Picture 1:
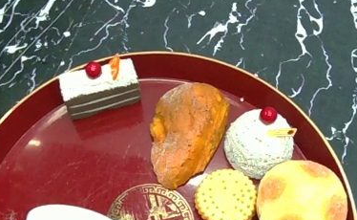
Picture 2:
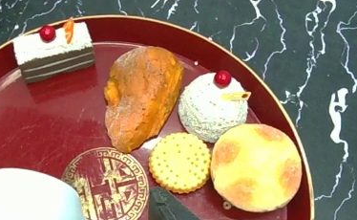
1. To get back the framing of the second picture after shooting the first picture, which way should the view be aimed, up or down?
down
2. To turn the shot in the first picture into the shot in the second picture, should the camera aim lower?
yes
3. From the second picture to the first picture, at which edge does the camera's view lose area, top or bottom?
bottom
